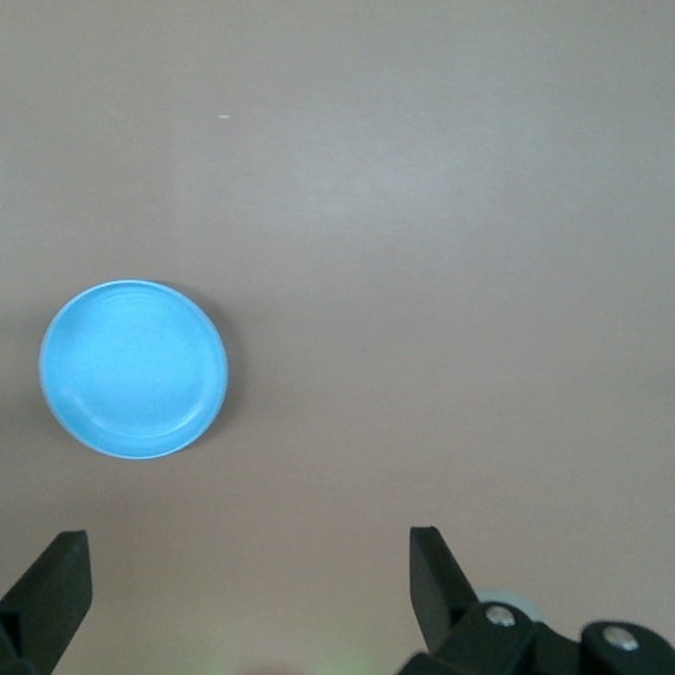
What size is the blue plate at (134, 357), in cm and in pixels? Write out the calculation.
Real size ≈ 19.9 cm
Opposite edges: (40, 369), (227, 369)
Size in pixels = 227 − 40 = 187 px
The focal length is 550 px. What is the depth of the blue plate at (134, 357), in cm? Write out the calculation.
Distance from the camera = focal length × real size / size in pixels = 550 × 19.9 / 187 = 58.5 cm
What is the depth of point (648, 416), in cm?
62.4
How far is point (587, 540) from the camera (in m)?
0.654
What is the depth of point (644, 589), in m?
0.667
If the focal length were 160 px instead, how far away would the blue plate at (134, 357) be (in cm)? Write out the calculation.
Distance from the camera = focal length × real size / size in pixels = 160 × 19.9 / 187 = 17.0 cm
